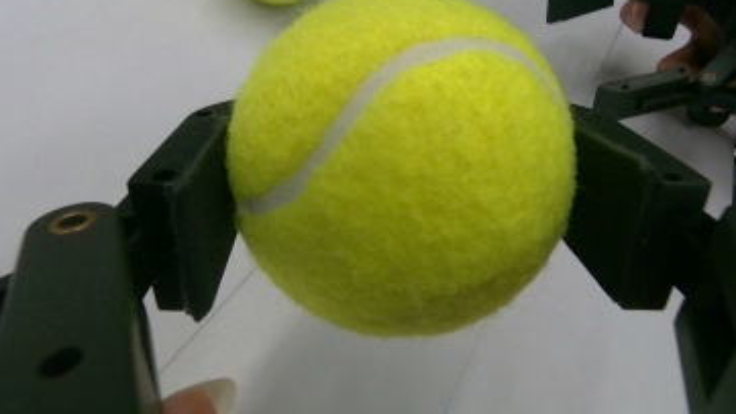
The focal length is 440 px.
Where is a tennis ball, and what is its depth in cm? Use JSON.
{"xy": [402, 145], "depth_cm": 6.7}
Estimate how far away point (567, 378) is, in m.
0.19
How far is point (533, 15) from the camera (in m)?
0.35
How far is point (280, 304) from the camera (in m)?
0.17
